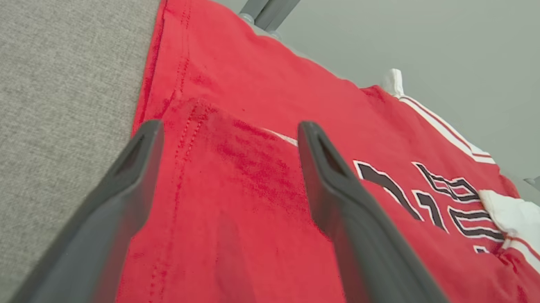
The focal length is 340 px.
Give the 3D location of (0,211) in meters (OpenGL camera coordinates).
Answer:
(-0.084, -0.020, -0.096)

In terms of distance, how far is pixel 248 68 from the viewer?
8.96 inches

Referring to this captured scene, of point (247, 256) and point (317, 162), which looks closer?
point (317, 162)

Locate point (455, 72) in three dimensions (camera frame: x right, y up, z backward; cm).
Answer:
(38.0, 16.5, -73.6)

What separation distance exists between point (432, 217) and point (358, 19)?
1.515 ft

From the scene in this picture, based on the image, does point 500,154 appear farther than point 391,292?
Yes

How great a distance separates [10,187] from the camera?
0.332 feet

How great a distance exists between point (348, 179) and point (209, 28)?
0.569ft

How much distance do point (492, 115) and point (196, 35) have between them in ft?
2.82

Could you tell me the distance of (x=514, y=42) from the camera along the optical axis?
2.260ft

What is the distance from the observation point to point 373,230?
0.08m

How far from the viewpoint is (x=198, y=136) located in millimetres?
161

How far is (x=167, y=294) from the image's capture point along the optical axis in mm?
115

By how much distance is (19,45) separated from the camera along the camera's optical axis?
5.05 inches

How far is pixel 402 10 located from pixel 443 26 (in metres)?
0.09

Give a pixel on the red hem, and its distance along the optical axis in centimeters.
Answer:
[226,202], 15.3 centimeters

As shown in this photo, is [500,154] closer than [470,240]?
No

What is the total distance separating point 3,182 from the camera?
100 millimetres
